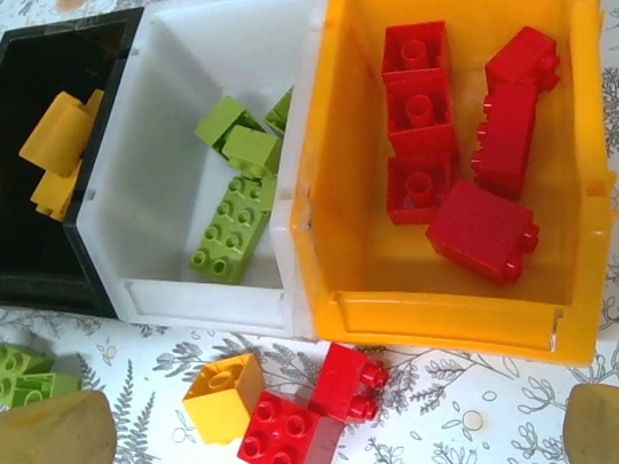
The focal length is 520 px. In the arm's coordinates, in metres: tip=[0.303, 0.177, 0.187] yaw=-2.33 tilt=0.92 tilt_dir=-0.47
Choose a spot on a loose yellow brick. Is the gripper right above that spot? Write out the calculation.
Loose yellow brick: at (222, 395)
Spot straight below the gripper: (468, 435)
Offset right in the picture ≈ -0.112 m
Offset up in the picture ≈ 0.021 m
Picture right, in the arm's axes = (cos(yaw), sin(yaw)) = (cos(-2.33), sin(-2.33)) = (-0.688, -0.725)
Picture up, in the arm's axes = (-sin(yaw), cos(yaw)) = (0.725, -0.688)
Move = offset right · picture right + offset up · picture up = -0.112 · (-0.688, -0.725) + 0.021 · (0.725, -0.688) = (0.092, 0.067) m
New position = tip + move = (0.303, 0.177) + (0.092, 0.067) = (0.395, 0.244) m
Distance to move = √(0.092² + 0.067²) = 0.114 m
Lined up (within 0.02 m)? 0.114 ≥ 0.02, so no
